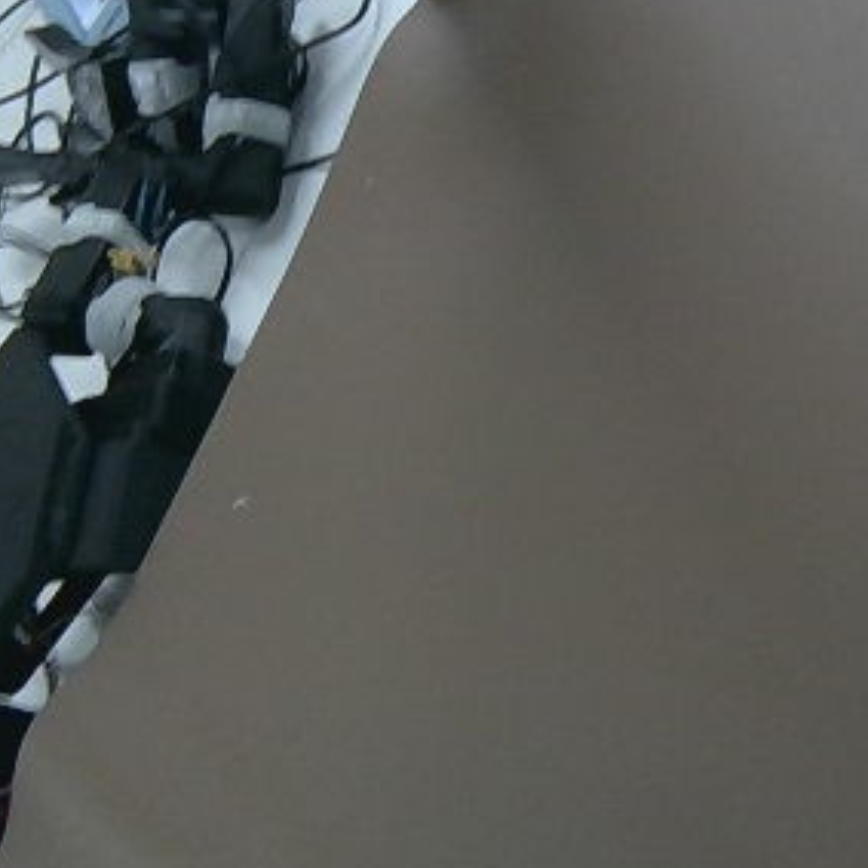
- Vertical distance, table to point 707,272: 0.0cm.
